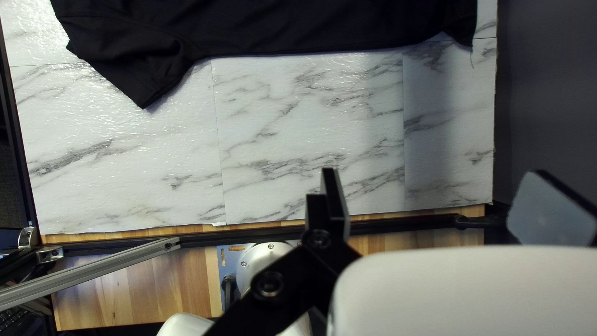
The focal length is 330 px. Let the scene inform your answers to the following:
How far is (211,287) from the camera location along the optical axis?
57.3 centimetres

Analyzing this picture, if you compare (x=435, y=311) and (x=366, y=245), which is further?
(x=366, y=245)

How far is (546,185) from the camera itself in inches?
5.02

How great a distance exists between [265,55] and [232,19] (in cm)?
7.1

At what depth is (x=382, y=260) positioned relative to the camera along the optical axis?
0.07 m

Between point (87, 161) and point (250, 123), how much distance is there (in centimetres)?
26.8

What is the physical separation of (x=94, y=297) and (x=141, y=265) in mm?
100

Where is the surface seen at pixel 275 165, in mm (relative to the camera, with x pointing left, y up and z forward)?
(27, 7, 545)

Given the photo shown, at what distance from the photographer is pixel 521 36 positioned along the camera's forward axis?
0.51m

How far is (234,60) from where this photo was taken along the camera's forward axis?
512 millimetres

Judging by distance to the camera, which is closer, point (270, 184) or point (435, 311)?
point (435, 311)

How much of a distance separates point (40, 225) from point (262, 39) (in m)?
0.47

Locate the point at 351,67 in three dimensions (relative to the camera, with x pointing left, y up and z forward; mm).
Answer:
(-96, 163, 524)

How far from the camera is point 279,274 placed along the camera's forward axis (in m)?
0.10

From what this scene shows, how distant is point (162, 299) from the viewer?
57.2 cm

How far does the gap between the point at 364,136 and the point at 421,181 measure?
0.13 metres

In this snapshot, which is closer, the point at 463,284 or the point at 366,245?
the point at 463,284

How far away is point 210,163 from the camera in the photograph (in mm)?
539

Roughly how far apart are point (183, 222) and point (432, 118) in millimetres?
452

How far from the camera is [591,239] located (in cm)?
10.6

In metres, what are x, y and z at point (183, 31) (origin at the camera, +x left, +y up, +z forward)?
(0.164, 0.210, 0.500)
